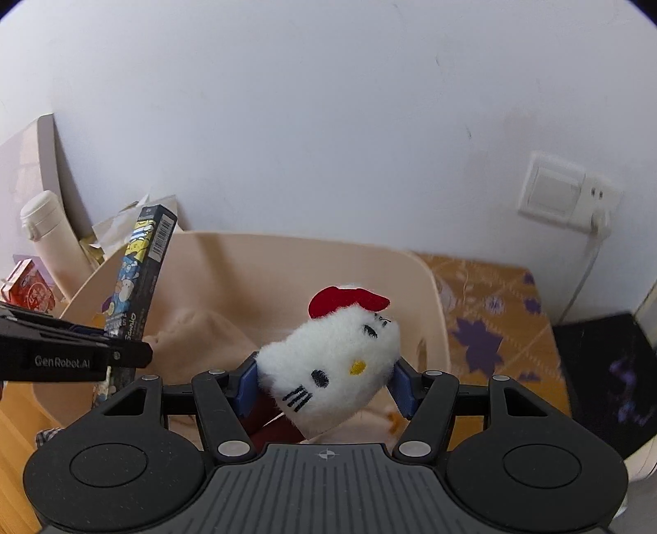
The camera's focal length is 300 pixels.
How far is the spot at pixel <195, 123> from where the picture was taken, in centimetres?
34.2 cm
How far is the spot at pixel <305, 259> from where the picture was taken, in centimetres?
25.6 cm
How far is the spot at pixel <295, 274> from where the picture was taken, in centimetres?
26.6 cm
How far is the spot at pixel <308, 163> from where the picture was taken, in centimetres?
36.0 cm
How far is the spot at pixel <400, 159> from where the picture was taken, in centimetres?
33.4 cm
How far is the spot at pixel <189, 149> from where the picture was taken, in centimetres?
36.9 cm
